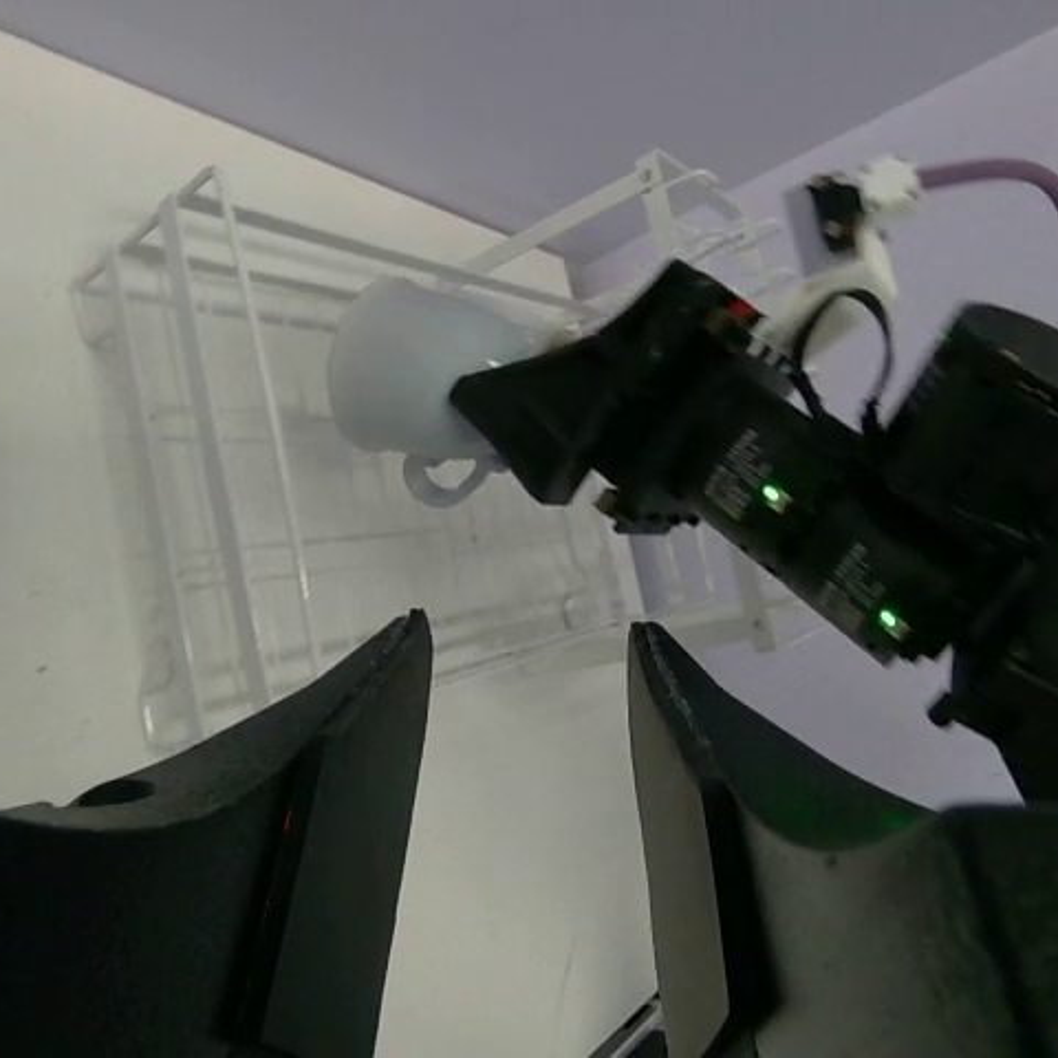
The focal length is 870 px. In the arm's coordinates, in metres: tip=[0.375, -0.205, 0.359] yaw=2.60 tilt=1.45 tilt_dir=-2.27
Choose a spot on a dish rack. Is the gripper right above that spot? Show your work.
Dish rack: pixel (199, 424)
Where the gripper would land: left of the picture
Error right in the picture ≈ 0.050 m
Error up in the picture ≈ 0.176 m
Picture right, in the arm's axes = (cos(yaw), sin(yaw)) = (cos(2.60), sin(2.60)) = (-0.857, 0.516)
Picture up, in the arm's axes = (-sin(yaw), cos(yaw)) = (-0.516, -0.857)
Move = error right · picture right + error up · picture up = 0.050 · (-0.857, 0.516) + 0.176 · (-0.516, -0.857) = (-0.134, -0.125) m
Goal = tip + move = (0.375, -0.205) + (-0.134, -0.125) = (0.241, -0.330) m
Distance to move = √((-0.134)² + (-0.125)²) = 0.183 m
Lined up (within 0.02 m)? 0.183 ≥ 0.02, so no
